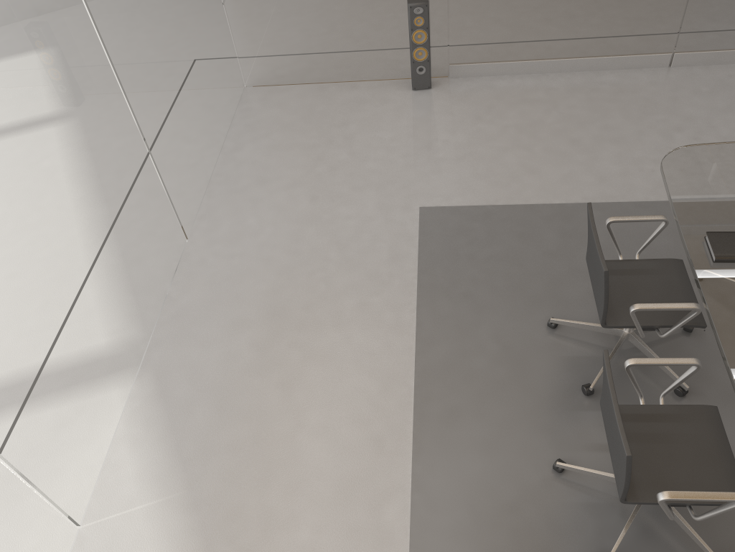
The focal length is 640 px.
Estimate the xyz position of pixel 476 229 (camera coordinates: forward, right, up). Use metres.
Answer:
(3.97, 0.68, 0.29)

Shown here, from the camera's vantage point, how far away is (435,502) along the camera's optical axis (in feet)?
9.29

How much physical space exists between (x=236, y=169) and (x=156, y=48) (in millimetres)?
1094

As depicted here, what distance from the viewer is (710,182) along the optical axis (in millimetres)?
3001

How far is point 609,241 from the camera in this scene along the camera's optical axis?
12.4 ft

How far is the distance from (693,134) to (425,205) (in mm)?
1952

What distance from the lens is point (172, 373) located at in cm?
346

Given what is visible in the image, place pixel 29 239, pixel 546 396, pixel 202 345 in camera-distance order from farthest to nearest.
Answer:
pixel 202 345 → pixel 546 396 → pixel 29 239

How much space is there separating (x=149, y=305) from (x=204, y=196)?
1.11 m

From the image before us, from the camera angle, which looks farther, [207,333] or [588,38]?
[588,38]

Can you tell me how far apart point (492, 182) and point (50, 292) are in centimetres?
276

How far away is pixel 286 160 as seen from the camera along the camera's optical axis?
466 centimetres

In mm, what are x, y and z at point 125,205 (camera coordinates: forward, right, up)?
(3375, -1281, 371)

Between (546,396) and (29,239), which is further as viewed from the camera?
(546,396)

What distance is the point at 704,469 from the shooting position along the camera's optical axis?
7.82 ft

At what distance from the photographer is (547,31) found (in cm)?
485

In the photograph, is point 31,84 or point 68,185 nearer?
point 31,84

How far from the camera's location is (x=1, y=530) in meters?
2.41

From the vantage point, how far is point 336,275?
3830mm

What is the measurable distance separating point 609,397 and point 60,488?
7.59 ft

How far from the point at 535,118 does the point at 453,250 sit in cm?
149

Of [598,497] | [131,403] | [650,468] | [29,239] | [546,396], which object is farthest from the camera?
[131,403]

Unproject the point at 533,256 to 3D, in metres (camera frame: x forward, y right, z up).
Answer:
(3.77, 0.98, 0.11)
